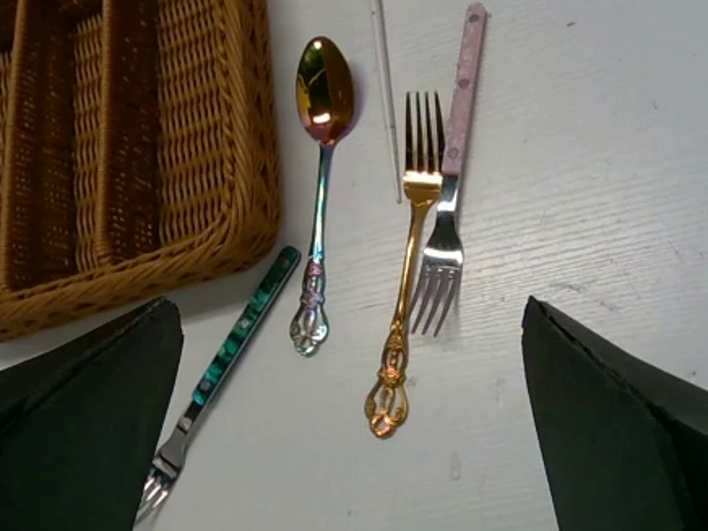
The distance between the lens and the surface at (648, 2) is 35.5cm.
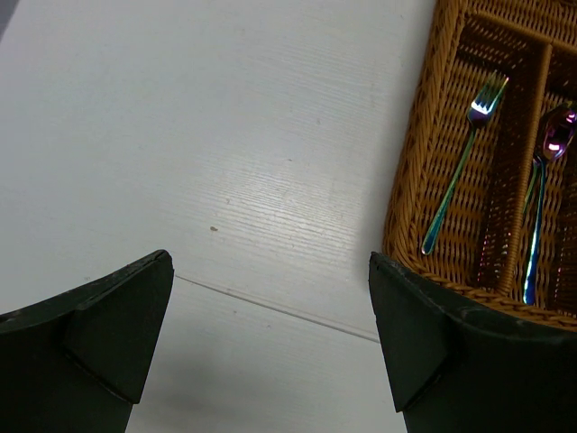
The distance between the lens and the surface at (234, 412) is 31.2cm.
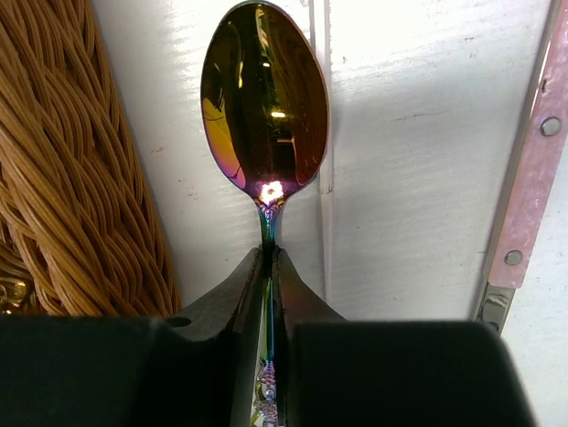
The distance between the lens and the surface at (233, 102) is 11.4cm.
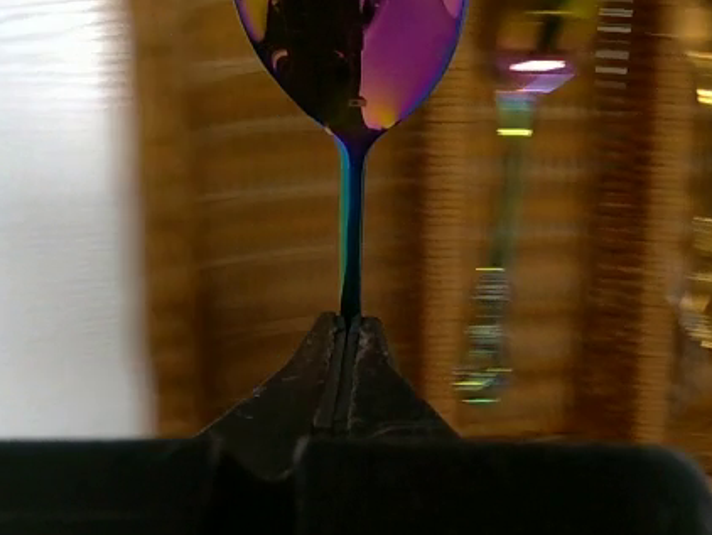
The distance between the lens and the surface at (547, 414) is 31.4cm.
